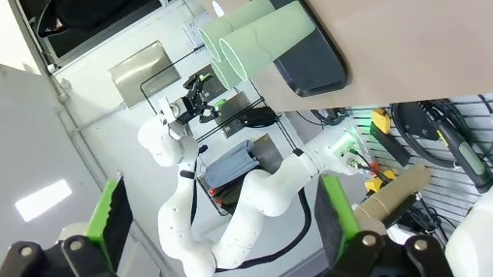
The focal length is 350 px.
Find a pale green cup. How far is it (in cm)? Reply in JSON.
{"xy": [250, 46], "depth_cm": 56.6}
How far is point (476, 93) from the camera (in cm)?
32.1
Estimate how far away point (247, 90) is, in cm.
448.4
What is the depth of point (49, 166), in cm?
301.1
